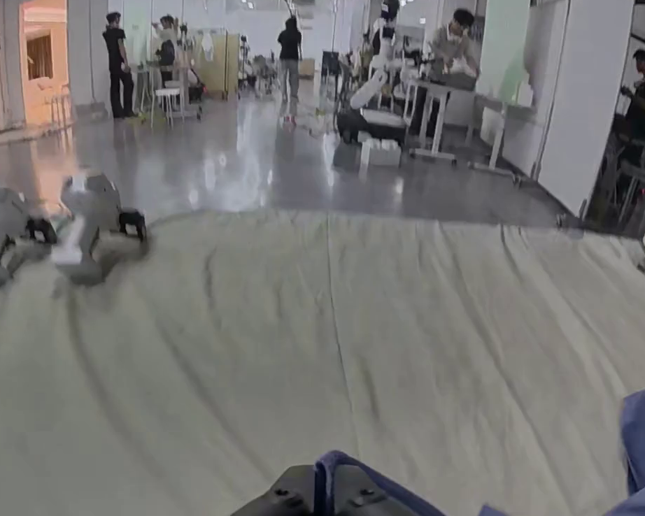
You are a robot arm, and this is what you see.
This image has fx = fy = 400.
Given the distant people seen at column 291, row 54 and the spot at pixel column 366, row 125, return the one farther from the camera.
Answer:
The distant people seen at column 291, row 54
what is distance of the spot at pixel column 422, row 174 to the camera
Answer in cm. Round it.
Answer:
335 cm
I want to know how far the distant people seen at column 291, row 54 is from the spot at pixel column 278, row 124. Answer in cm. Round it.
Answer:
192 cm
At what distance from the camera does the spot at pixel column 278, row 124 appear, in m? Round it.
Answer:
4.81 m
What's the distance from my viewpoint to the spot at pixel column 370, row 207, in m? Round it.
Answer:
2.54 m
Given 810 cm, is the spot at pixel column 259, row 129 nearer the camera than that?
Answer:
Yes
